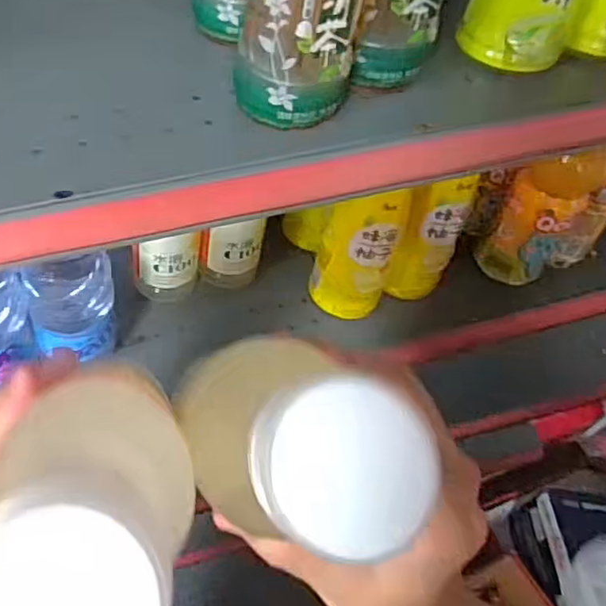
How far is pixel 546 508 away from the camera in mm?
1468

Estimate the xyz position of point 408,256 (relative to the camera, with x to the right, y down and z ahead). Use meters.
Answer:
(0.091, -0.049, 0.594)

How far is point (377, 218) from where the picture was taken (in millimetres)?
507

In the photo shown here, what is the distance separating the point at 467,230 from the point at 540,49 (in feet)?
1.017

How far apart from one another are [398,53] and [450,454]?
0.711 feet

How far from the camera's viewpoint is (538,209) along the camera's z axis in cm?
59.1

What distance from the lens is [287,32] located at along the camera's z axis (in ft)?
0.940

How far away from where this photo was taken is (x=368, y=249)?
1.752ft

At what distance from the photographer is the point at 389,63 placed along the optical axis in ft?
1.168

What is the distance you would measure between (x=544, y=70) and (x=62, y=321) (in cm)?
38.8

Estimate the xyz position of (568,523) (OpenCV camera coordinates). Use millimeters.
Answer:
(495, 407, 1448)

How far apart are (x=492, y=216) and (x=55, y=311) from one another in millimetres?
437

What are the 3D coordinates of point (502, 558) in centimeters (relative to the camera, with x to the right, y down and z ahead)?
(38.1, 49.8, 149.4)

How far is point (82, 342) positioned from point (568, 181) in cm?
43.3

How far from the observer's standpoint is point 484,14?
0.383 meters

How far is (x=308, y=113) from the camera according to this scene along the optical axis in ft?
1.075

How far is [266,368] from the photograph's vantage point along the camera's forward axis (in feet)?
0.764
